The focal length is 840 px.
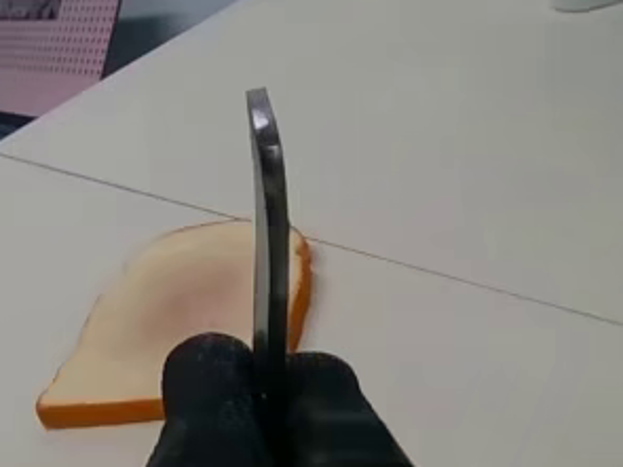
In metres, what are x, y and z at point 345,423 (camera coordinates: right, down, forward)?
(0.003, 0.018, 0.078)

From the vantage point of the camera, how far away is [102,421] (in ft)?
1.046

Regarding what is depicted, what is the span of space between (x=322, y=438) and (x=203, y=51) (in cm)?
65.4

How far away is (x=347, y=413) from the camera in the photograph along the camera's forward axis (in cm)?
8.1

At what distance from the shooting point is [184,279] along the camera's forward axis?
0.378 metres

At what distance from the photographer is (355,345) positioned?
334 mm

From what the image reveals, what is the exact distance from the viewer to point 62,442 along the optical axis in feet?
1.041

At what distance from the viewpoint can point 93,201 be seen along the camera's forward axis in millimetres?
506

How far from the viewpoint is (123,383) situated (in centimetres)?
32.4

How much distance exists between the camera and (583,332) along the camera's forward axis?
0.315 meters

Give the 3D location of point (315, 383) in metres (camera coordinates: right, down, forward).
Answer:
(0.000, 0.016, 0.088)

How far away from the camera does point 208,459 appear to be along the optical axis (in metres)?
0.069

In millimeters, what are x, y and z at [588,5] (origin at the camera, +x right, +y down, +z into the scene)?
(168, -139, 564)
